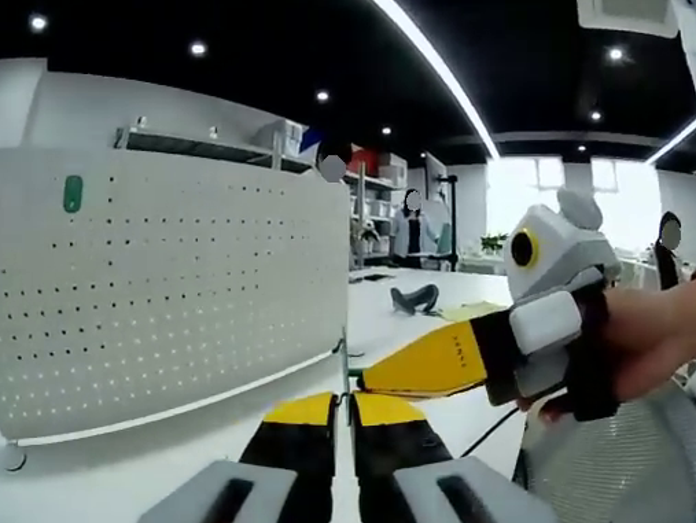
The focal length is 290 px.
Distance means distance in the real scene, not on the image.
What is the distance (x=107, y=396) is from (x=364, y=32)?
3237 mm

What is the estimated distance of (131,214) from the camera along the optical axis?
284 millimetres

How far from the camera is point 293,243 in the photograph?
0.511 metres

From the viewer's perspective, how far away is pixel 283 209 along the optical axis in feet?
1.601

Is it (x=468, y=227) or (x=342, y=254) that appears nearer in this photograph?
(x=342, y=254)

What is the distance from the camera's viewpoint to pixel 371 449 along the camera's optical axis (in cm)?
6.5

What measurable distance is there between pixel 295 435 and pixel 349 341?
0.652 metres

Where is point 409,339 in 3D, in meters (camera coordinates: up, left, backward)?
(-0.199, -0.158, -0.709)

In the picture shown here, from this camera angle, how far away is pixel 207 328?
38.6 centimetres

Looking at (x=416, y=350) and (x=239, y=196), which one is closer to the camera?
(x=416, y=350)

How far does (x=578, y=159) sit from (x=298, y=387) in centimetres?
653.0

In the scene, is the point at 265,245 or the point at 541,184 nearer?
the point at 265,245

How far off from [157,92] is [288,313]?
297.6 cm

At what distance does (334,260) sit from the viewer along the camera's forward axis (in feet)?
1.993

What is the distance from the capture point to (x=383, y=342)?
69.7cm

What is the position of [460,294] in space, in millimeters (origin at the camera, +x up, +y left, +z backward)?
(-149, -508, -1238)

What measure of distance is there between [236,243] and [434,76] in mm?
3731

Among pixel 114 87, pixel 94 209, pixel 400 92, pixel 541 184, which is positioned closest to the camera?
pixel 94 209

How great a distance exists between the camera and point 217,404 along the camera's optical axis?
15.14 inches

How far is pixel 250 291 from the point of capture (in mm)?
446

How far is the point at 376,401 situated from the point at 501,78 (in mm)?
4169

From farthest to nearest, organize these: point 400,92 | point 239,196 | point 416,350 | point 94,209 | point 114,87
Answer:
point 400,92 → point 114,87 → point 239,196 → point 94,209 → point 416,350

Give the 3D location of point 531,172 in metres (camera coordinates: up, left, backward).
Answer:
(1.769, -3.729, -4.811)
